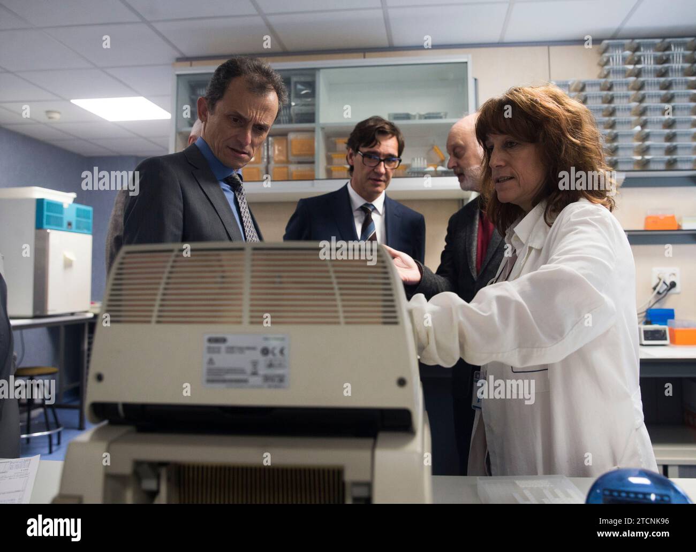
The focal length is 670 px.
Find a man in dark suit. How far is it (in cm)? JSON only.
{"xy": [459, 264], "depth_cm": 184.9}
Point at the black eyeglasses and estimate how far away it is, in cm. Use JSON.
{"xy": [378, 160], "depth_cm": 208.2}
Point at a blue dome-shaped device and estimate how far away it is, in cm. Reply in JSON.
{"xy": [635, 489], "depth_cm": 83.8}
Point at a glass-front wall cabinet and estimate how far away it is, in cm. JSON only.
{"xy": [342, 109], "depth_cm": 305.1}
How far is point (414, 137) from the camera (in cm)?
301.9
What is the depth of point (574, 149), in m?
1.19
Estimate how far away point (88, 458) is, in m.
0.76
